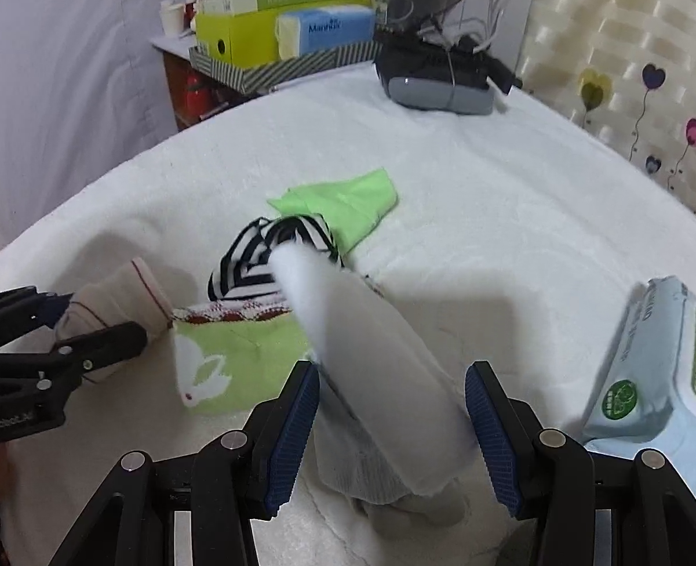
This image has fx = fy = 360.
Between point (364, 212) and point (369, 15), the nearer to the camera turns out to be point (364, 212).
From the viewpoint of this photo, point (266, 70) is 397 millimetres away.
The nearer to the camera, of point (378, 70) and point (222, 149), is point (222, 149).
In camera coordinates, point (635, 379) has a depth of 138 millimetres.
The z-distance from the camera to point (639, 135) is 403 millimetres.
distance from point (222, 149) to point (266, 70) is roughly 173 millimetres
